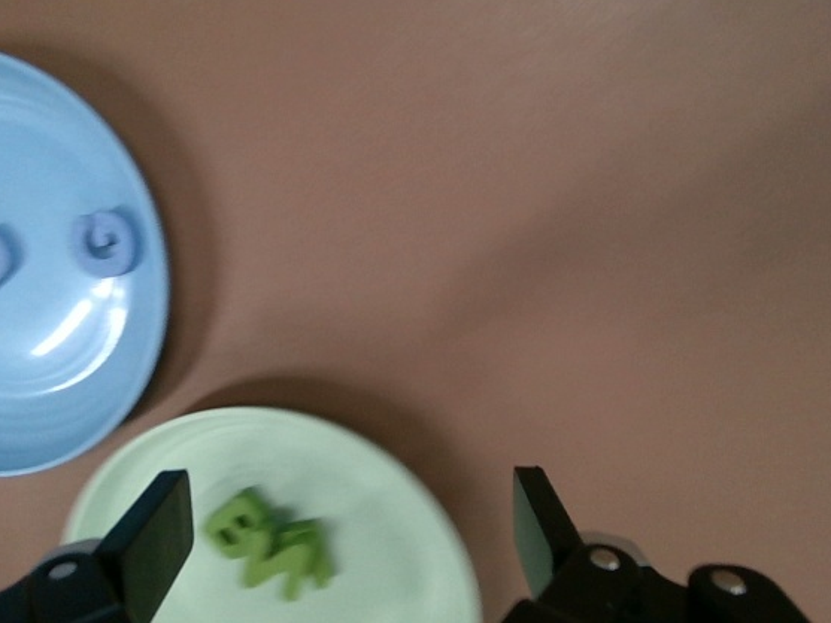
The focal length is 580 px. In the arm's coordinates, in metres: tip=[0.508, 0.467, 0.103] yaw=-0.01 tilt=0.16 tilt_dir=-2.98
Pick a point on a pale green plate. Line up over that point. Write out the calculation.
Pale green plate: pixel (403, 567)
Where the gripper would land: (402, 363)
Offset right in the picture ≈ 0.001 m
Offset up in the picture ≈ -0.100 m
Picture right, in the arm's axes = (cos(yaw), sin(yaw)) = (cos(-0.01), sin(-0.01)) = (1.000, -0.010)
Picture up, in the arm's axes = (-sin(yaw), cos(yaw)) = (0.010, 1.000)
Move = offset right * picture right + offset up * picture up = 0.001 * (1.000, -0.010) + (-0.100) * (0.010, 1.000) = (0.000, -0.100) m
Target = tip + move = (0.508, 0.467) + (0.000, -0.100) = (0.508, 0.367) m
Length of the move = sqrt(0.000^2 + (-0.100)^2) = 0.100 m
Lined up before moving (within 0.02 m)? 0.100 >= 0.02, so no
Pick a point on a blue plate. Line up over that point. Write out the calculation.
Blue plate: pixel (41, 273)
Where the gripper would land: (402, 363)
Offset right in the picture ≈ -0.173 m
Offset up in the picture ≈ 0.041 m
Picture right, in the arm's axes = (cos(yaw), sin(yaw)) = (cos(-0.01), sin(-0.01)) = (1.000, -0.010)
Picture up, in the arm's axes = (-sin(yaw), cos(yaw)) = (0.010, 1.000)
Move = offset right * picture right + offset up * picture up = -0.173 * (1.000, -0.010) + 0.041 * (0.010, 1.000) = (-0.173, 0.043) m
Target = tip + move = (0.508, 0.467) + (-0.173, 0.043) = (0.335, 0.510) m
Length of the move = sqrt((-0.173)^2 + 0.043^2) = 0.178 m
Lined up before moving (within 0.02 m)? 0.178 >= 0.02, so no
